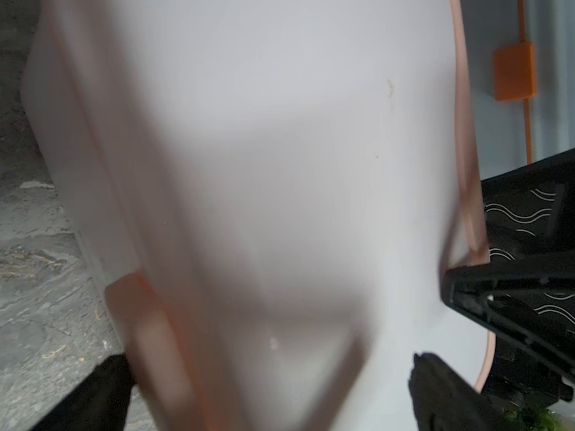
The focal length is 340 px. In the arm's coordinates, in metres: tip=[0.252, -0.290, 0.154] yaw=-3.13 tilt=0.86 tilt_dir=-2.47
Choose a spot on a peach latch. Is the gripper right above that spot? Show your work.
Peach latch: pixel (160, 370)
Going straight down, the gripper lands at: (114, 282)
Offset right in the image ~ -0.028 m (measured parallel to the ground, though from here the point appears right of the landing spot)
Offset up in the image ~ 0.006 m (measured parallel to the ground, though from here the point appears below the landing spot)
Image right, in the arm's axes = (cos(yaw), sin(yaw)) = (cos(-3.13), sin(-3.13)) = (-1.000, -0.012)
Image up, in the arm's axes = (-sin(yaw), cos(yaw)) = (0.012, -1.000)
Move = offset right * image right + offset up * image up = -0.028 * (-1.000, -0.012) + 0.006 * (0.012, -1.000) = (0.028, -0.006) m
Target = tip + move = (0.252, -0.290) + (0.028, -0.006) = (0.280, -0.296) m
Length of the move = sqrt(0.028**2 + (-0.006)**2) = 0.029 m
Lined up (within 0.02 m)? 0.029 >= 0.02, so no
